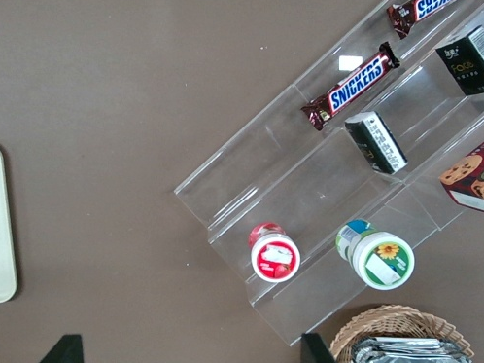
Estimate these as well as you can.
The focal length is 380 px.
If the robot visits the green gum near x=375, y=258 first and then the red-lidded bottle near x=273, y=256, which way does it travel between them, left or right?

left

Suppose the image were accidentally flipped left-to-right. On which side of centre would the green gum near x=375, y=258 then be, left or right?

left

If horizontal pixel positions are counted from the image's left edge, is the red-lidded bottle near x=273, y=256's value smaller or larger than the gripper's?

larger

